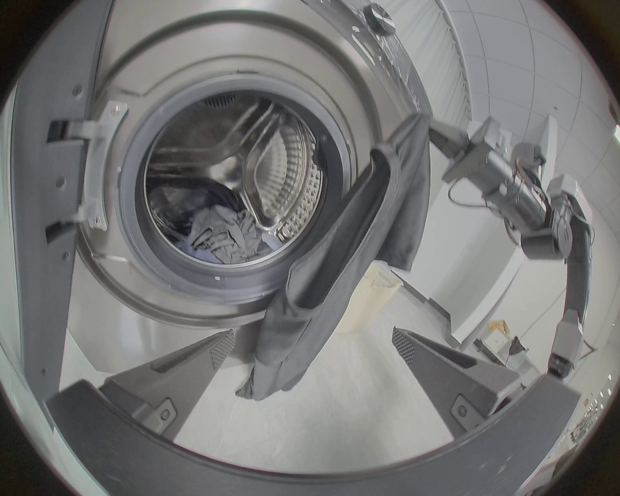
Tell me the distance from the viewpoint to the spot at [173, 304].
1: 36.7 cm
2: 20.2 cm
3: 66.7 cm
2
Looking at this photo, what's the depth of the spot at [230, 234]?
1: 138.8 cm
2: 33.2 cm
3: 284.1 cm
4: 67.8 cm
2
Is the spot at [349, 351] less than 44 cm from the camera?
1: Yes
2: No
2
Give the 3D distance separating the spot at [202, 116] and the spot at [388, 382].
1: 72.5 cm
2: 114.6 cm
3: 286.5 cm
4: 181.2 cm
2
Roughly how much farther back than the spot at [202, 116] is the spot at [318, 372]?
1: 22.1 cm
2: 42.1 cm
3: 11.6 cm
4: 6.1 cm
1
